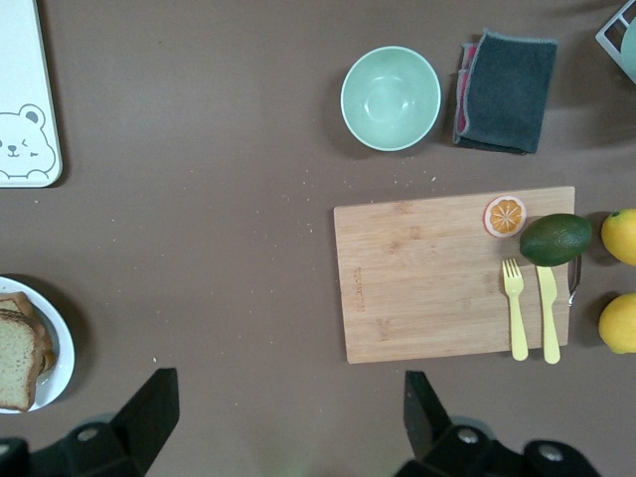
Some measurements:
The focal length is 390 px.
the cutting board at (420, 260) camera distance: 540 mm
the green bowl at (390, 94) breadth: 118 mm
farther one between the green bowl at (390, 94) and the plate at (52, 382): the plate
